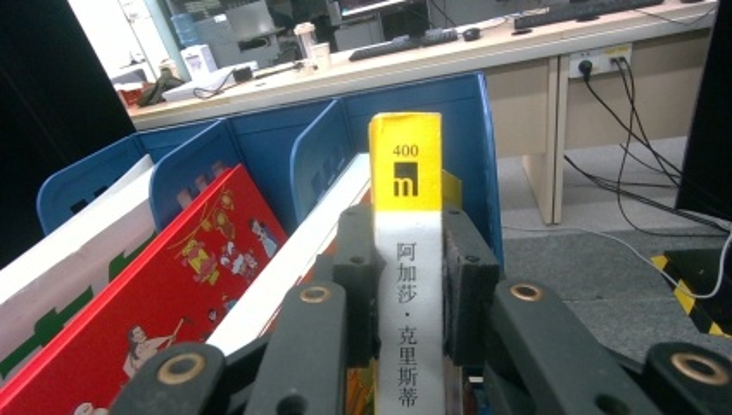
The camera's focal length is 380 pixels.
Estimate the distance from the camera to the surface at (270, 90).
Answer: About 142.9 centimetres.
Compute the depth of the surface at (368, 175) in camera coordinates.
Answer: About 19.6 centimetres.
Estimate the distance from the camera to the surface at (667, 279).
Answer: About 119.1 centimetres.
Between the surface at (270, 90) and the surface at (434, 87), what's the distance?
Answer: About 133.4 centimetres.
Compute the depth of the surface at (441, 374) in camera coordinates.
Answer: About 8.6 centimetres.
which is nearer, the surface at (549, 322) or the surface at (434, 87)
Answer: The surface at (549, 322).
